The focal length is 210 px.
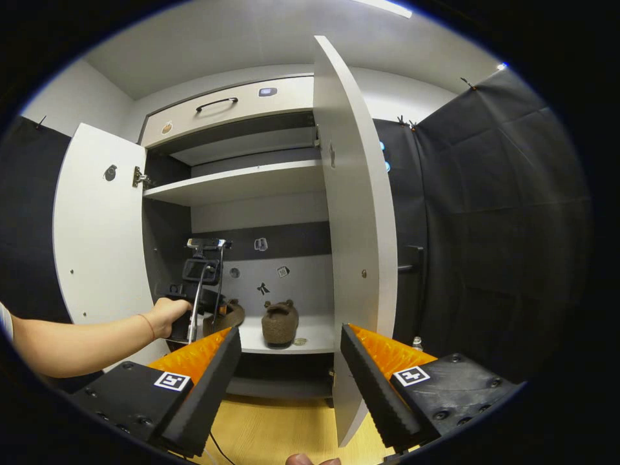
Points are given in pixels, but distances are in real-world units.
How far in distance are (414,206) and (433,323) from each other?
701 mm

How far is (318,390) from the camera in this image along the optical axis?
1.321 ft

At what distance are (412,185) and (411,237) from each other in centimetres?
31.0

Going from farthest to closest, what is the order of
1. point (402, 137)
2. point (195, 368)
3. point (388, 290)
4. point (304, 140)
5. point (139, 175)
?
point (402, 137) > point (304, 140) > point (139, 175) > point (388, 290) > point (195, 368)

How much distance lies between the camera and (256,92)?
15.20 inches

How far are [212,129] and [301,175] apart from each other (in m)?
0.259

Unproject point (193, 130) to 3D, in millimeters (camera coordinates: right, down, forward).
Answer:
(-272, -287, 383)

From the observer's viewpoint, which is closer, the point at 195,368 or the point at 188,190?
the point at 195,368

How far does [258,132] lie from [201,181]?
8.28 inches

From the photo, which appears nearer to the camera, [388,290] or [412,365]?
[412,365]

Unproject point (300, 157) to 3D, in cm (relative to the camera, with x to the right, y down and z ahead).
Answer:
(-2.6, -28.5, 65.2)

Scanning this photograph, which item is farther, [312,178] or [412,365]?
[312,178]

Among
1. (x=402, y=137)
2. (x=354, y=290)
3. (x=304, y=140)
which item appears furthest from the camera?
(x=402, y=137)

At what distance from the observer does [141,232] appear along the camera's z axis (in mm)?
389

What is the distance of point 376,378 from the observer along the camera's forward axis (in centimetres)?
6.9

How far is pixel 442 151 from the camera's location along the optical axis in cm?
81.3

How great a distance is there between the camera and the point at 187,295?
0.963ft

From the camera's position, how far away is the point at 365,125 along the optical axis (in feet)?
0.452

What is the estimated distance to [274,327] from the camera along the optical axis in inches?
16.04

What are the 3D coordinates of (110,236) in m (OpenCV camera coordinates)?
(-0.421, 0.005, 0.285)

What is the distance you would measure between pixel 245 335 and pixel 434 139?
1.271m

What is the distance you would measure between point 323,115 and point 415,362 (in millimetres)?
345

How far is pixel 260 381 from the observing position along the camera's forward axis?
0.443 m
